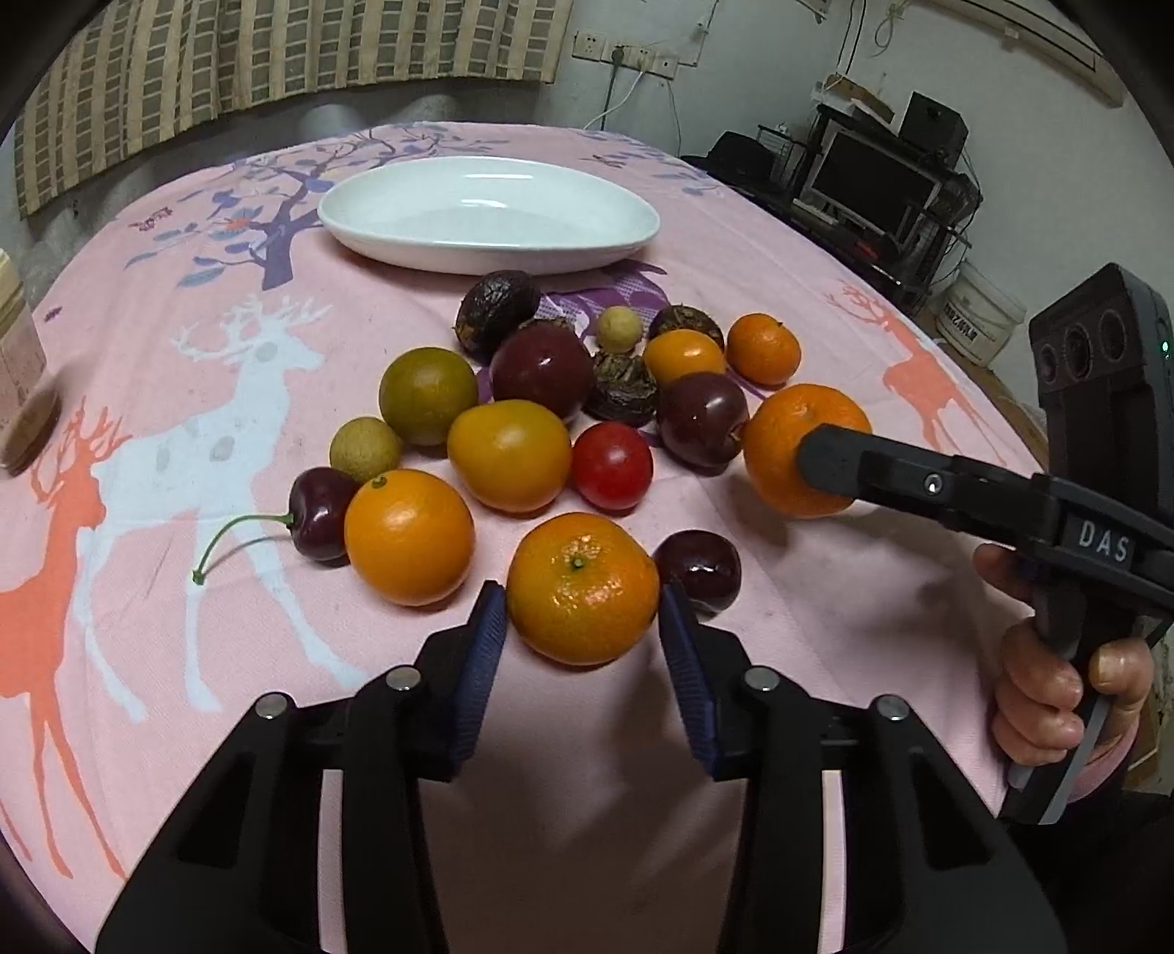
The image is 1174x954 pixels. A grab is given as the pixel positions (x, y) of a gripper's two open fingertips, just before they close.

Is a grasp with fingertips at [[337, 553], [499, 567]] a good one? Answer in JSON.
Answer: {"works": true}

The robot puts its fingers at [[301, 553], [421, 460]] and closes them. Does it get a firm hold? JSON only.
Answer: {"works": false, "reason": "slips"}

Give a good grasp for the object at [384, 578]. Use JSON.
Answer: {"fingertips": [[324, 584], [507, 531]]}

